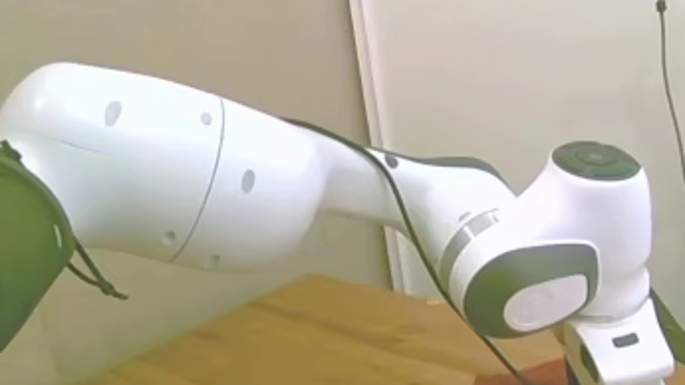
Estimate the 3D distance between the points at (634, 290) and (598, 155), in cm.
11.9
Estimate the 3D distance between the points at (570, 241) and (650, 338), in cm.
12.3
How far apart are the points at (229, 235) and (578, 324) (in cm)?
32.2
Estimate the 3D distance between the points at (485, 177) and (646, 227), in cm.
13.9
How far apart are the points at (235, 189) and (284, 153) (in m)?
0.040
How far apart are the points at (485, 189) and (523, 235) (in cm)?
7.5
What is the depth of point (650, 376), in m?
0.618
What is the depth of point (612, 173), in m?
0.581
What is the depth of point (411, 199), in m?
0.652
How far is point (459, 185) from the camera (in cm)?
64.9
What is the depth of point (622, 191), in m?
0.583
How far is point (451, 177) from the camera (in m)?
0.657
